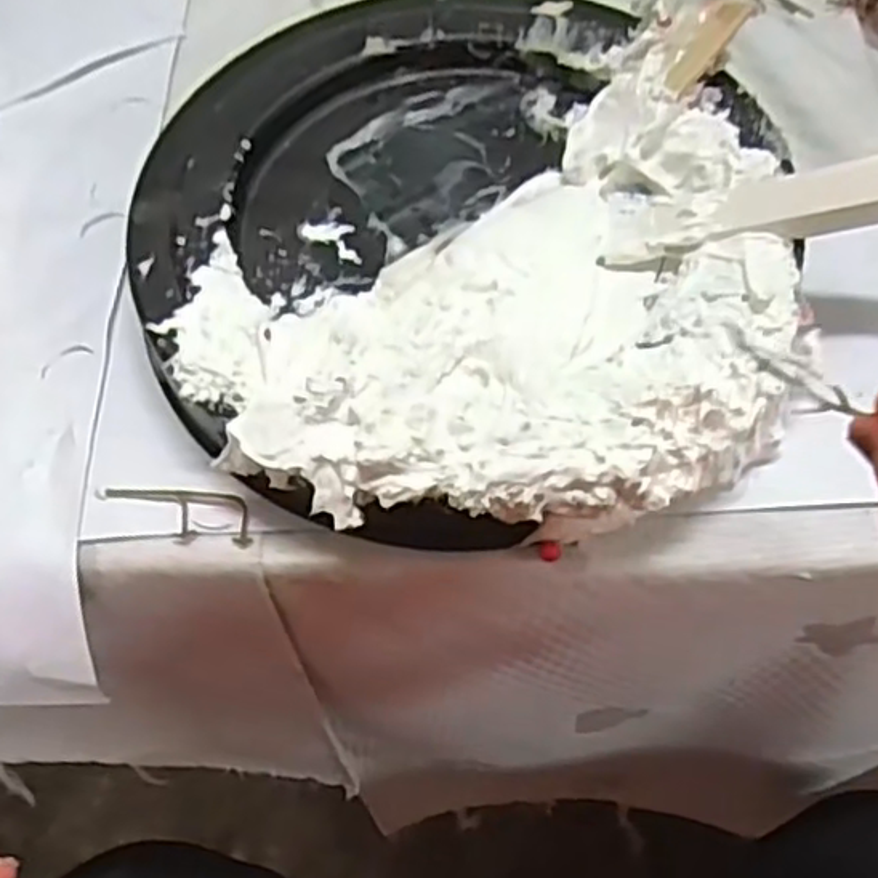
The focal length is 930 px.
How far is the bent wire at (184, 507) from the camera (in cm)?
37.4
